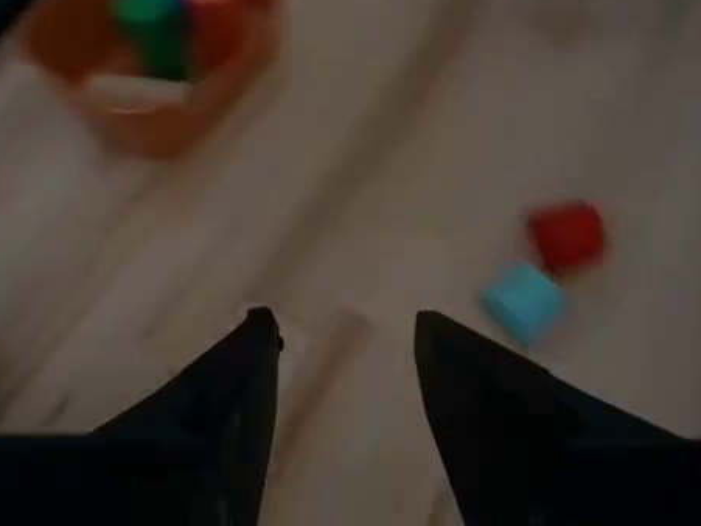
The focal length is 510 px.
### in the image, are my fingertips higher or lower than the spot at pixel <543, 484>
higher

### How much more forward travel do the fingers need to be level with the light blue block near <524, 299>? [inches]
approx. 5.6 inches

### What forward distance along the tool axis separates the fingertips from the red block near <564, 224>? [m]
approx. 0.170 meters

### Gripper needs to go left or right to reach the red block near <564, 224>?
right

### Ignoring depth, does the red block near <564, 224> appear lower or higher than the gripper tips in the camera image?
higher

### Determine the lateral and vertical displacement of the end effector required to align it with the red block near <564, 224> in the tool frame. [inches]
5.2 inches right; 1.0 inches down

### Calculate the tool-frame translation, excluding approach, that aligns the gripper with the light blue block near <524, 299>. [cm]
10.2 centimeters right; 5.8 centimeters down

